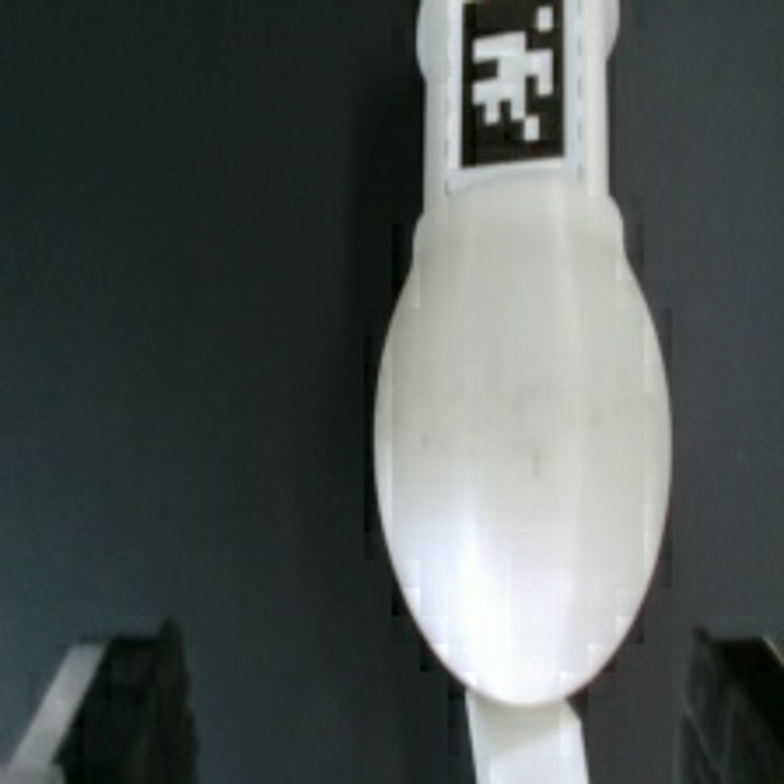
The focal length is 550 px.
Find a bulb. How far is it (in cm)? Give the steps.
Position in the image: (526, 421)
Endpoints: (379, 392), (666, 392)
Apparent size = 666 - 379 = 287 px
Actual size ≈ 5.3 cm
Distance = focal length × actual size / apparent size = 550 × 5.3 / 287 = 10.2 cm
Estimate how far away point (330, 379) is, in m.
0.149
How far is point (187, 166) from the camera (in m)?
0.148
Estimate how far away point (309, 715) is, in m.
0.147
